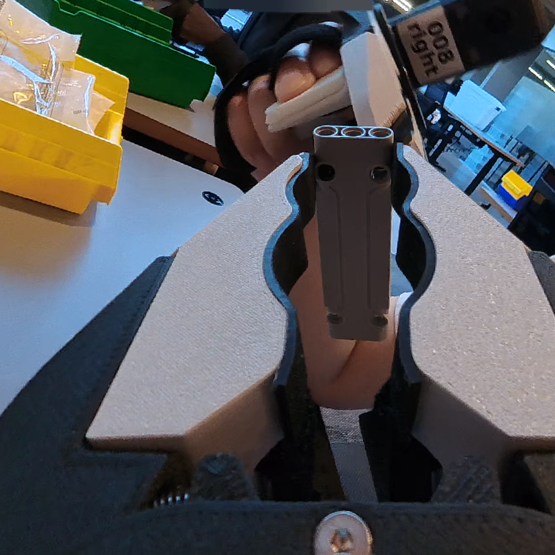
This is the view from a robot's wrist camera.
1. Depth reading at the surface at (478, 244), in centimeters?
Roughly 9.2 cm from the viewpoint.
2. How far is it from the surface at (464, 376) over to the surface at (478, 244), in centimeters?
The distance is about 3.2 cm.
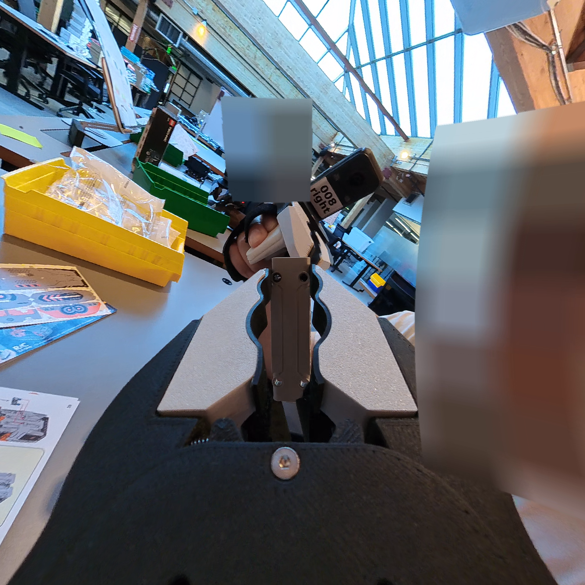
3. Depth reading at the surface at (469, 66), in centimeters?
Roughly 436.7 cm from the viewpoint.
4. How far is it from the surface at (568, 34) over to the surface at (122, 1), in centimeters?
The distance is about 736.6 cm.
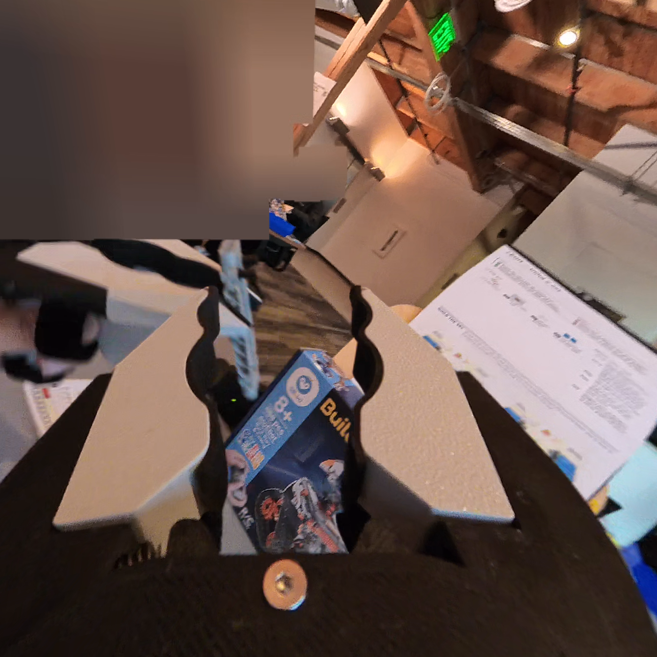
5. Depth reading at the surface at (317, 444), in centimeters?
Roughly 43.3 cm from the viewpoint.
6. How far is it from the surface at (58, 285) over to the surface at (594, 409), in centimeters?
The distance is about 56.8 cm.
